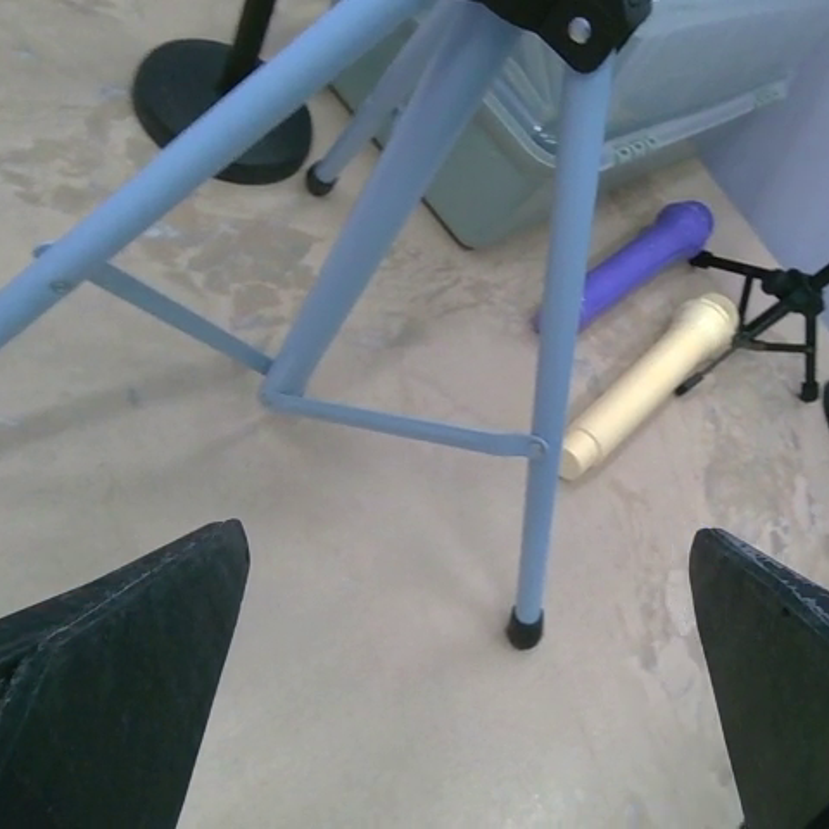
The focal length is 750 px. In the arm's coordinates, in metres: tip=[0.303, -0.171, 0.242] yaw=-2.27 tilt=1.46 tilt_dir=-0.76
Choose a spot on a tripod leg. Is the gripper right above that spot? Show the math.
Tripod leg: pixel (588, 87)
Where the gripper would land: (226, 743)
Offset right in the image ≈ 0.018 m
Offset up in the image ≈ 0.128 m
Image right, in the arm's axes = (cos(yaw), sin(yaw)) = (cos(-2.27), sin(-2.27)) = (-0.644, -0.765)
Image up, in the arm's axes = (-sin(yaw), cos(yaw)) = (0.765, -0.644)
Move = offset right × image right + offset up × image up = 0.018 × (-0.644, -0.765) + 0.128 × (0.765, -0.644) = (0.086, -0.096) m
New position = tip + move = (0.303, -0.171) + (0.086, -0.096) = (0.389, -0.267) m
Length of the move = √(0.086² + (-0.096)²) = 0.129 m
Lined up (within 0.02 m)? 0.129 ≥ 0.02, so no
